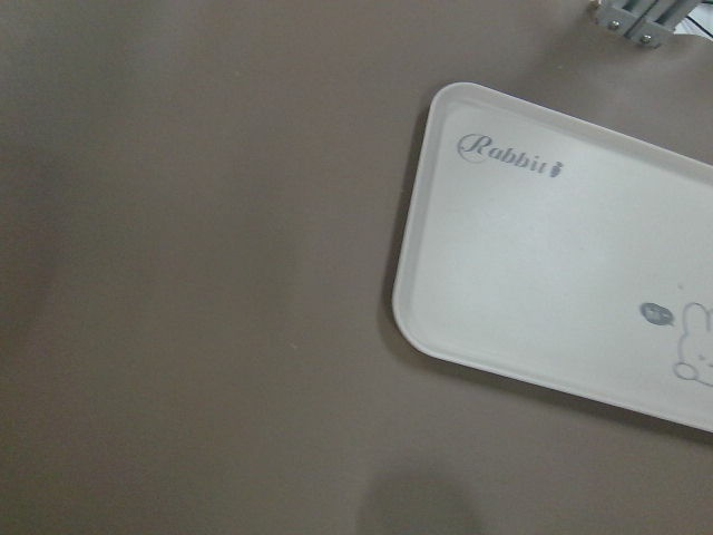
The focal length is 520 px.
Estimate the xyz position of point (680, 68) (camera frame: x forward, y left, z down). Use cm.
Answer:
(47.7, -29.9, -18.7)

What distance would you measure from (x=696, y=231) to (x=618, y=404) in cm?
17.3

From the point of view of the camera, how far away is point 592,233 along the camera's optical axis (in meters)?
0.402

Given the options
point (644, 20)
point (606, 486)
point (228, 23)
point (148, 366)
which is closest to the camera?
point (148, 366)

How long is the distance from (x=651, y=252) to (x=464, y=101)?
0.189m

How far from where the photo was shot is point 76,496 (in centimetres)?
28.5

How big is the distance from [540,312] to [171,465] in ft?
0.864

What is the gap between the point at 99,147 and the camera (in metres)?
0.348

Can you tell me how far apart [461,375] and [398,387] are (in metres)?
0.045

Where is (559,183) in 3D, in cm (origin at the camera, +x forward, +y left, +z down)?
(41.0, -16.0, -6.9)

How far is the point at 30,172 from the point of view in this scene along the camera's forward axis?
1.095 feet

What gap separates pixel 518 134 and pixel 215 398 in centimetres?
30.3

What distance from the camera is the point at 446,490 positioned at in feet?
1.060

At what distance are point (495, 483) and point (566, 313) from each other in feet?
0.428

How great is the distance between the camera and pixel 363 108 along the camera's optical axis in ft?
1.304

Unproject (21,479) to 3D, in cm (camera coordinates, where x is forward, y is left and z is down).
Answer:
(28.2, 18.4, 11.5)

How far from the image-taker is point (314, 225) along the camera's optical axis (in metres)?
0.361

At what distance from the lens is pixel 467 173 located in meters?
0.396

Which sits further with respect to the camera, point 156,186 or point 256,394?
point 156,186

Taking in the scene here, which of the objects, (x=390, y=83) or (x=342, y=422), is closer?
(x=342, y=422)

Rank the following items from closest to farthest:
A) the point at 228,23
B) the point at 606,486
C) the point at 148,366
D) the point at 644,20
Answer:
the point at 148,366, the point at 606,486, the point at 228,23, the point at 644,20

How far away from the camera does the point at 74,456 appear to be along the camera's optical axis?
290mm

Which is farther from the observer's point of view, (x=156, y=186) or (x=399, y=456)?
(x=156, y=186)
